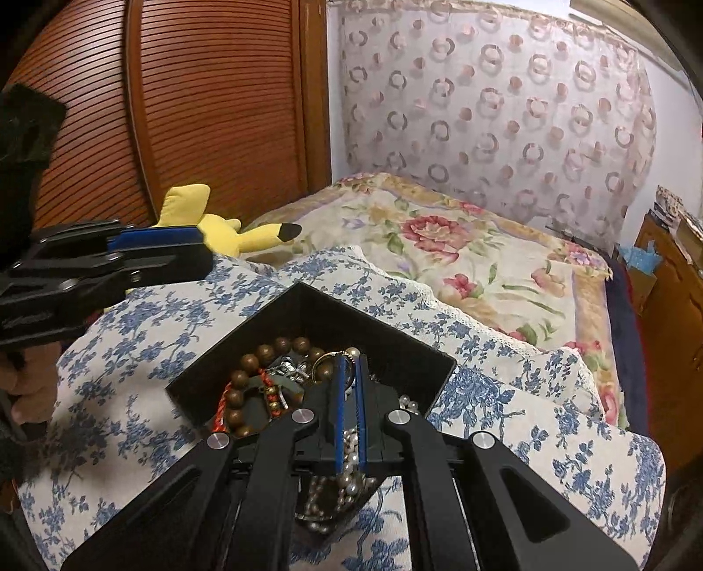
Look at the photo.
Work out whether the point at (258, 149) or the point at (195, 378) is the more distant one.
the point at (258, 149)
Work out whether the point at (512, 180) or the point at (494, 417) is the more distant one.
the point at (512, 180)
Work out whether the point at (284, 138) or the point at (529, 401) is the more distant one.
the point at (284, 138)
The point at (532, 149) is how far from the camera?
roughly 1.250 metres
Estimate the true distance between the point at (195, 378) and the point at (532, 149).
roughly 1.951 metres
Length of the straight line joining the point at (258, 149) and the point at (529, 401)?
roughly 1.108 metres
Estimate the real-world distance between the point at (494, 417) and the point at (512, 180).
roughly 1.838 metres
